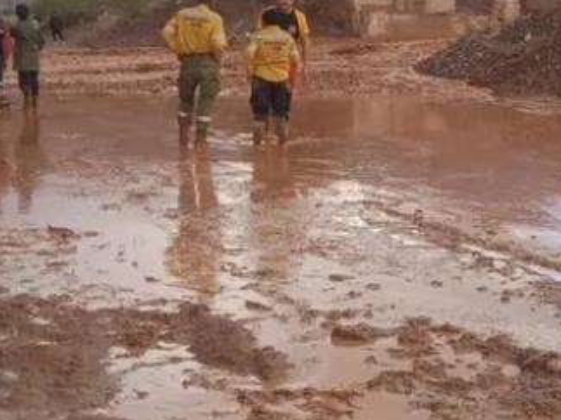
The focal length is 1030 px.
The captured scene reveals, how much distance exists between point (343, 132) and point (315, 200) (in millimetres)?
4587

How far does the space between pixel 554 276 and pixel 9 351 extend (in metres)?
3.16

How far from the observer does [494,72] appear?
63.3ft

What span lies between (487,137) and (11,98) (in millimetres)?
8196

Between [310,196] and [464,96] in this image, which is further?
[464,96]

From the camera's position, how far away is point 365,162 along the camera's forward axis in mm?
10398

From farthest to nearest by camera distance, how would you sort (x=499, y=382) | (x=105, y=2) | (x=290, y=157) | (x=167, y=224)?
(x=105, y=2), (x=290, y=157), (x=167, y=224), (x=499, y=382)

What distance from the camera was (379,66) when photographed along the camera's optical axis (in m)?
23.6

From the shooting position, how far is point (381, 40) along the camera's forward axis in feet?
101

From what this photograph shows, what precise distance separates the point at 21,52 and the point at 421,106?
6115mm

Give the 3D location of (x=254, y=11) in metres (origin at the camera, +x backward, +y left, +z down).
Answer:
(-38.32, 0.96, -7.43)

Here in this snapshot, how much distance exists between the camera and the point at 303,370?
4420 millimetres

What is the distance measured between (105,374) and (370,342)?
122cm

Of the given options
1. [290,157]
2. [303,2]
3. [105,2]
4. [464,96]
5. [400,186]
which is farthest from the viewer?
[105,2]

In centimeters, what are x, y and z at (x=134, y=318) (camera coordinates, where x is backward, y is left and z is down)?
(-509, 70, 52)

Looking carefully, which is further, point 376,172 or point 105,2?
point 105,2

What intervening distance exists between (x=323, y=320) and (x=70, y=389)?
1.41m

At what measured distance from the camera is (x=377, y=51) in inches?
1069

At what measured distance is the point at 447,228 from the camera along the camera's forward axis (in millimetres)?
7254

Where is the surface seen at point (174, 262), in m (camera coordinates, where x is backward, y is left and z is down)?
(-6.19, 0.62, 0.31)

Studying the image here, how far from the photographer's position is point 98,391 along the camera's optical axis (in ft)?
13.6

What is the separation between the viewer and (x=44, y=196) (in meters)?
8.26

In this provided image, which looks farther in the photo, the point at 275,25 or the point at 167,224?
the point at 275,25
